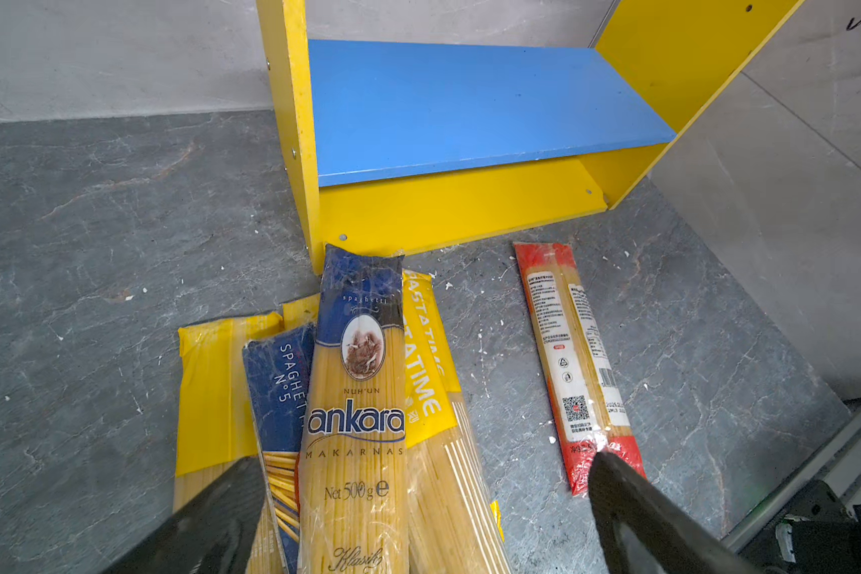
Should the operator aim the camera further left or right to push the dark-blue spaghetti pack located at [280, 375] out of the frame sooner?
right

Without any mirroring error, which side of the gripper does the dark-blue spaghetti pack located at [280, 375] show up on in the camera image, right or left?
left

